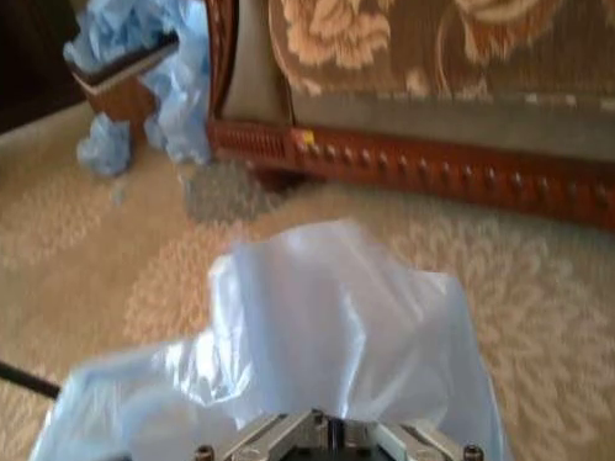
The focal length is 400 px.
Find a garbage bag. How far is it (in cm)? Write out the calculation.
Location: (104, 150)
Endpoints: (86, 138), (129, 154)
Size in the image = √((129 − 86)² + (154 − 138)²) = 46 px
Actual size ≈ 13.7 cm
Depth = focal length × actual size ÷ size in the image = 400 × 13.7 ÷ 46 = 119.1 cm
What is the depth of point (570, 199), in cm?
63.4
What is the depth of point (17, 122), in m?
1.74
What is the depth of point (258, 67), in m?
0.83
